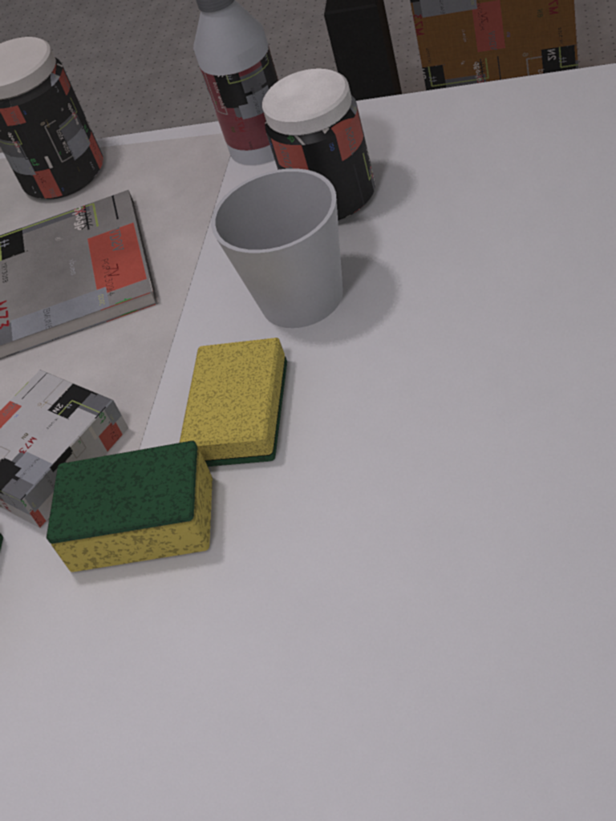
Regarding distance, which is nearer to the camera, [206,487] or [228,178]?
[206,487]

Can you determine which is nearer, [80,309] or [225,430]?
[225,430]

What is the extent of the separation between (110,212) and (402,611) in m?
0.46

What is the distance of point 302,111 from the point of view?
787 millimetres

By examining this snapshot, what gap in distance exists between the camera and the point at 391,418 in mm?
709

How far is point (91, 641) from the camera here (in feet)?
2.13

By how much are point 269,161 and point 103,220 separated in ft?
0.48

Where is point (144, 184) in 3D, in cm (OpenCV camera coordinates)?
(-14.0, -19.4, 94.7)

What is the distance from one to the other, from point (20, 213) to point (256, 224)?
277 mm

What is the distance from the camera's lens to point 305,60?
2803mm

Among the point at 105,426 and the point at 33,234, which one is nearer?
the point at 105,426

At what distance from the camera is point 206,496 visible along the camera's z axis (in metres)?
0.69

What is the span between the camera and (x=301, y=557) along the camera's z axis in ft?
2.15

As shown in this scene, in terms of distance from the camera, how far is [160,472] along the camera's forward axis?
0.67m

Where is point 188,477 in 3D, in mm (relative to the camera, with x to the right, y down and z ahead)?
(-72, 40, 665)

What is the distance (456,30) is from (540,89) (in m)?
1.34

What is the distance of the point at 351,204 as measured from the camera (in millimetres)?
840
